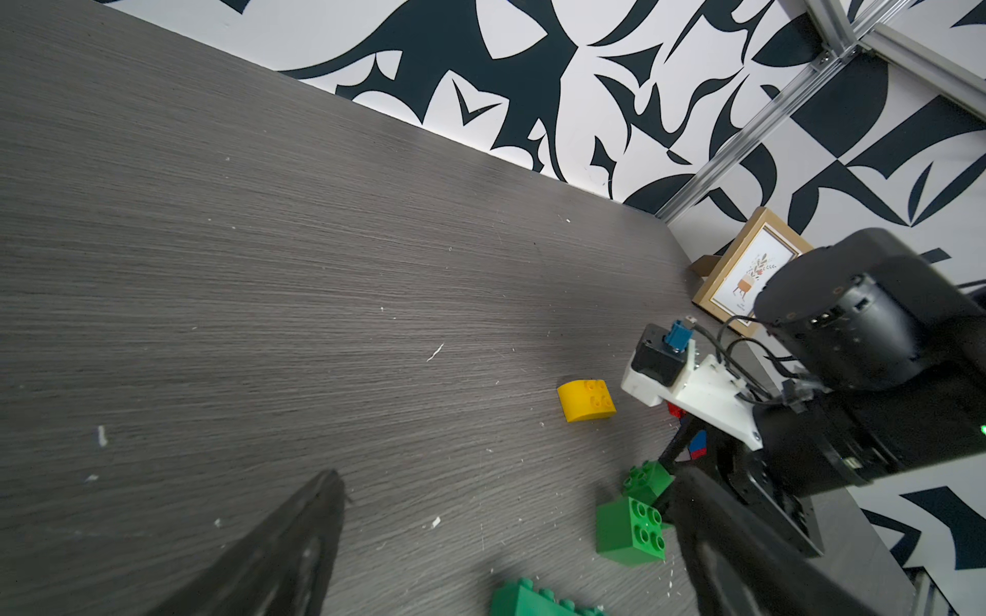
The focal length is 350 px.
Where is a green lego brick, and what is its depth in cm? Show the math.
Location: (628, 522)
Opposite edges: (596, 531), (661, 531)
Span in pixels = 661 - 596 = 65 px
True span ≈ 4.8 cm
Depth = focal length · true span / span in pixels = 350 · 4.8 / 65 = 25.8 cm
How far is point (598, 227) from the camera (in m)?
0.64
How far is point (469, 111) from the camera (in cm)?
54.6
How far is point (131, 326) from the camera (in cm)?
19.7
